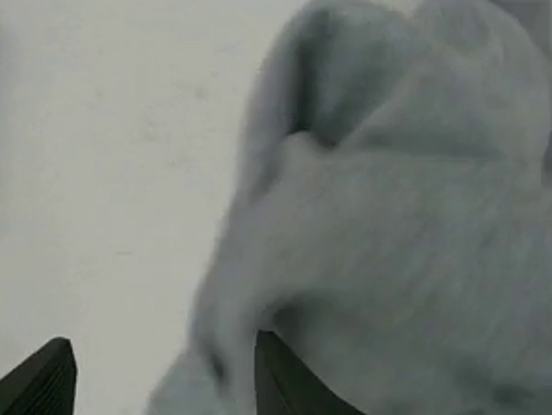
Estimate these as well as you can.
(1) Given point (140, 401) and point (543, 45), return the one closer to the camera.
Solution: point (543, 45)
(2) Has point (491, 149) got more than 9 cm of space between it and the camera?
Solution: yes
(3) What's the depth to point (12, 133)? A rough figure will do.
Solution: 51 cm
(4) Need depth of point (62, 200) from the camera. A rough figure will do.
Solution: 45 cm
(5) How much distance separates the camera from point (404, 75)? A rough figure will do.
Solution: 24 cm
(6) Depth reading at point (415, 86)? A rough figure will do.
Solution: 23 cm
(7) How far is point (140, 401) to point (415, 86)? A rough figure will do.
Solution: 23 cm
